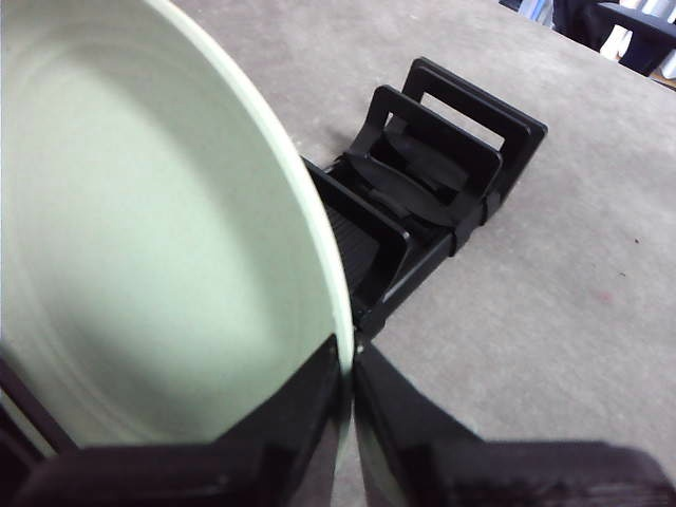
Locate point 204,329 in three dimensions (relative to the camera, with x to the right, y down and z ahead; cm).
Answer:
(-4.7, 2.5, 16.1)

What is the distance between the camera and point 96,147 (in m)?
0.157

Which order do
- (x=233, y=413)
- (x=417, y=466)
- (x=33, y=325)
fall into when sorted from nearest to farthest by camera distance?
(x=417, y=466), (x=233, y=413), (x=33, y=325)

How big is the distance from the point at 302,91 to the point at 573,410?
0.360 meters

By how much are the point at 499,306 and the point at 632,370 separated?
0.094m

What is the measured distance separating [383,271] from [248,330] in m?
0.131

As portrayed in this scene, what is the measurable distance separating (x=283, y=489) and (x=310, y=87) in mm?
460

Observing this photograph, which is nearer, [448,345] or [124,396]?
[124,396]

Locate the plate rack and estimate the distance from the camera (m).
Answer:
(423, 211), 0.357 m

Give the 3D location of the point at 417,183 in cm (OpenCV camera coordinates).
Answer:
(5.6, -5.6, 37.5)

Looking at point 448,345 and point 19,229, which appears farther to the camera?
point 448,345

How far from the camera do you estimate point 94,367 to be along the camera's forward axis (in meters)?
0.185

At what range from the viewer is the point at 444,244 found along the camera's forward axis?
1.116 feet

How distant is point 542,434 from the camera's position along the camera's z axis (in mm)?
276

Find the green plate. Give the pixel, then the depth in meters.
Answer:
(158, 242), 0.158 meters

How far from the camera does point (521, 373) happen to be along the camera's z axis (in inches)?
11.85

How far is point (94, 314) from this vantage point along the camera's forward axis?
6.98 inches

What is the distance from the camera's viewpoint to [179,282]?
6.28 inches

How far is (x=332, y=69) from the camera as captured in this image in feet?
1.684
